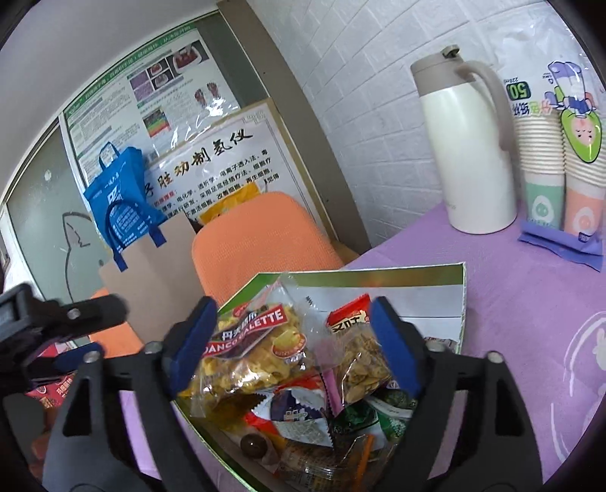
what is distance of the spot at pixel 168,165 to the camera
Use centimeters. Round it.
82 centimeters or so.
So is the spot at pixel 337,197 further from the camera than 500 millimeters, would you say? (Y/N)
Y
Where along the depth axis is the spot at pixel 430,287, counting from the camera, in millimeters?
Estimated at 183 millimeters.
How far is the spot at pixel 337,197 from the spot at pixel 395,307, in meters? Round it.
Close to 0.81 meters.
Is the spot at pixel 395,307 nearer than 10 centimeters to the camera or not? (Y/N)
N
